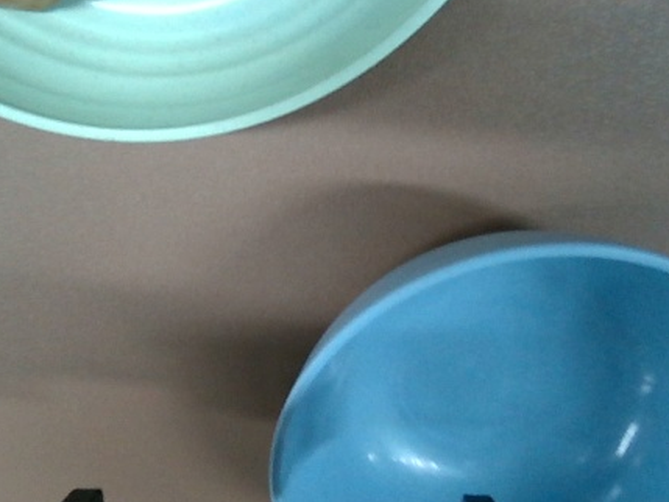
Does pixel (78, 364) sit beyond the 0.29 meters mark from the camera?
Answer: No.
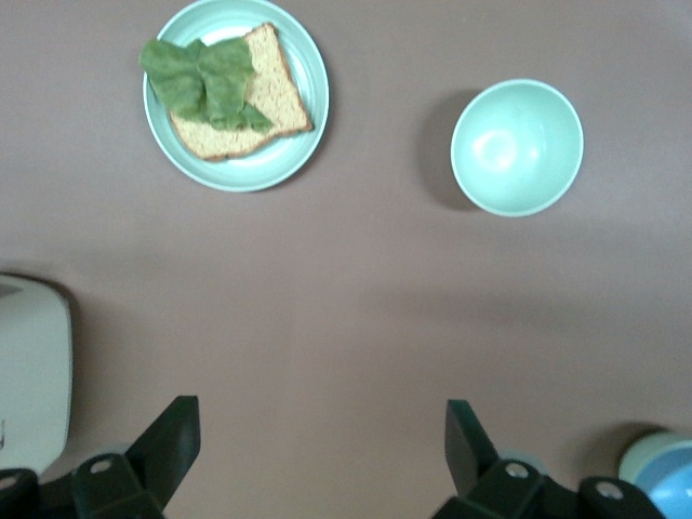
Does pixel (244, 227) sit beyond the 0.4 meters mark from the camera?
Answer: Yes.
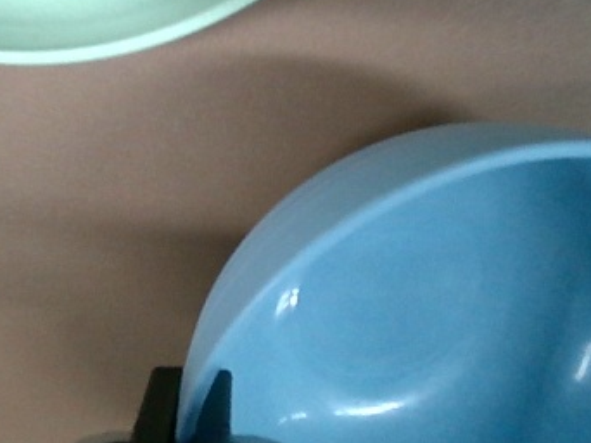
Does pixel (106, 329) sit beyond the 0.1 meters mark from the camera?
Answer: Yes.
